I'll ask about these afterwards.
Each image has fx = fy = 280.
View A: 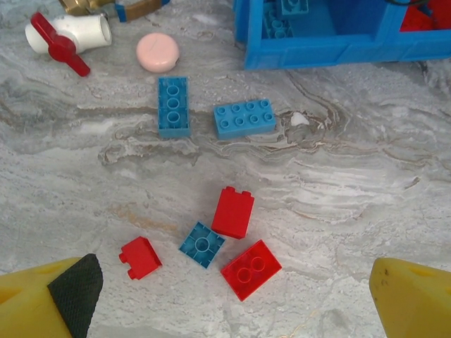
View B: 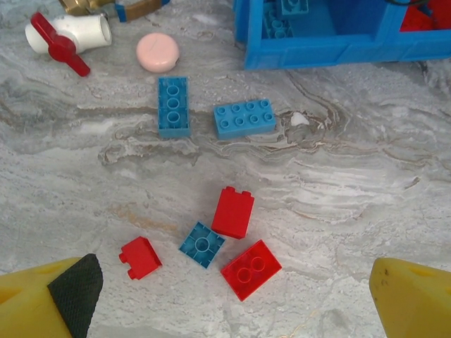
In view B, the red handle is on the left.
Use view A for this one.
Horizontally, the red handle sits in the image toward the left.
